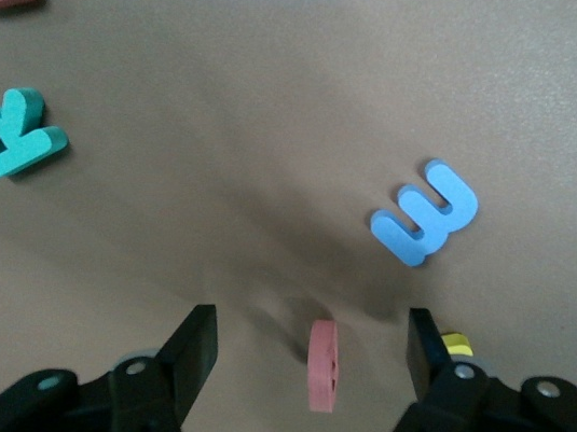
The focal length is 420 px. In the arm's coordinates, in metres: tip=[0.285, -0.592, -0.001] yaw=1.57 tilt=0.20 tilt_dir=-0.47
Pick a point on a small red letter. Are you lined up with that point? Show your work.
Small red letter: pixel (321, 365)
Spot straight below the gripper: (312, 335)
Offset right in the picture: about 0.006 m
Offset up in the picture: about 0.000 m
Picture right, in the arm's axes = (cos(yaw), sin(yaw)) = (cos(1.57), sin(1.57)) = (0.001, 1.000)
Picture up, in the arm's axes = (-sin(yaw), cos(yaw)) = (-1.000, 0.001)
Move = offset right * picture right + offset up * picture up = 0.006 * (0.001, 1.000) + 0.000 * (-1.000, 0.001) = (0.000, 0.006) m
Target = tip + move = (0.285, -0.592) + (0.000, 0.006) = (0.285, -0.586) m
Length of the move = sqrt(0.000^2 + 0.006^2) = 0.006 m
Lined up (within 0.02 m)? 0.006 < 0.02, so yes
